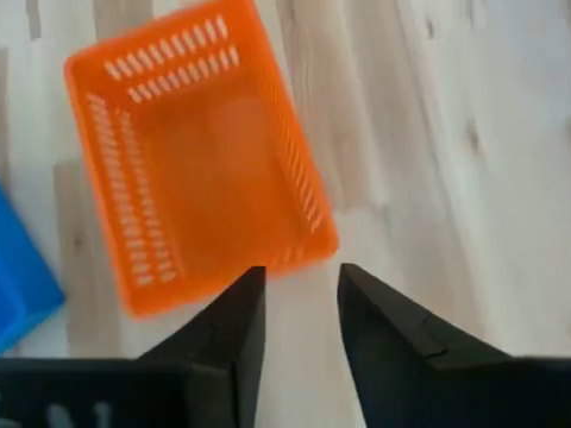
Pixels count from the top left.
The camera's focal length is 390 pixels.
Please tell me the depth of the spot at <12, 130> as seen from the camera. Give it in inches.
10.8 inches
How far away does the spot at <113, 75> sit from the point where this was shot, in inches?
8.9 inches
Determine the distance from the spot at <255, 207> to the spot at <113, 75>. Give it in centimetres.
11.8 centimetres
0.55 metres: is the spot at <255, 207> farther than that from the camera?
No
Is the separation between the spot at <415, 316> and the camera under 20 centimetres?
Yes
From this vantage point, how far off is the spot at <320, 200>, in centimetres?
18.9 centimetres
